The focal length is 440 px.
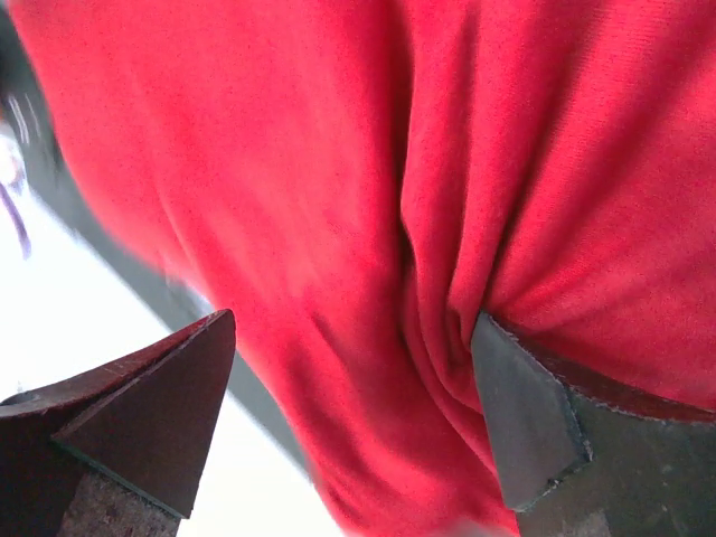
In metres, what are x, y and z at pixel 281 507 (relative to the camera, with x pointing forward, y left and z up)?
(0.291, 0.057, -0.161)

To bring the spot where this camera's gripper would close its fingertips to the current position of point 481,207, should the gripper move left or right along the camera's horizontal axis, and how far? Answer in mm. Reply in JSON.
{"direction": "right", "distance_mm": 37}

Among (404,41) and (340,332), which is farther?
(340,332)

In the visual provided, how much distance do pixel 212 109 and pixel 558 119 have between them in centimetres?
13.2

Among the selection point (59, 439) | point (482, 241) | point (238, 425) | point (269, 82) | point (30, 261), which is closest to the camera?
point (59, 439)

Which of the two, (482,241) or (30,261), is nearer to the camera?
(482,241)

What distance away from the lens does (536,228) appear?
119 mm

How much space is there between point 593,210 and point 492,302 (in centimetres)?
4.0

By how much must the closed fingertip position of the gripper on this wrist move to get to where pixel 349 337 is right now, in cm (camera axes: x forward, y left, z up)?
(1.6, 0.1, -0.8)

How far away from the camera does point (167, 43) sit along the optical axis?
0.178 m

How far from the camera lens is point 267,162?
0.557 feet

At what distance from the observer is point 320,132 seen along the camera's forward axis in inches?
5.79

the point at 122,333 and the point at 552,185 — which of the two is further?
the point at 122,333

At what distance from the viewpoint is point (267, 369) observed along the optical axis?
7.66 inches

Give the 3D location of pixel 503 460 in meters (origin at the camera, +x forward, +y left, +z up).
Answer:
(0.113, -0.035, -0.050)

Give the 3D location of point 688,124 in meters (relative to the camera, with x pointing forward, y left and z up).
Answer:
(0.099, -0.073, 0.032)

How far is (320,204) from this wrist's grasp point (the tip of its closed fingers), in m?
0.043

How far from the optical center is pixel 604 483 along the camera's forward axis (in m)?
0.065

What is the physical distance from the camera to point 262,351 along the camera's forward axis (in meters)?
0.194

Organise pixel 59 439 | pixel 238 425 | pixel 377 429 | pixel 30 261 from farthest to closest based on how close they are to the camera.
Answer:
1. pixel 30 261
2. pixel 238 425
3. pixel 377 429
4. pixel 59 439

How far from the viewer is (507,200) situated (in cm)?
12.0

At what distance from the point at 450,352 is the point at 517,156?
70mm

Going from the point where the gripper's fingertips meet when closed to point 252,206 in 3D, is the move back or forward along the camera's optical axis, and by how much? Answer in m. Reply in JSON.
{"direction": "forward", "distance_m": 0.033}

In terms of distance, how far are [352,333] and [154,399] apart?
3.16 inches

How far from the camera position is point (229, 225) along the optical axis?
19.0 cm

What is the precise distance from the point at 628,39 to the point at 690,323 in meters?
0.072

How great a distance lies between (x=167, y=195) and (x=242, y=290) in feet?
0.190
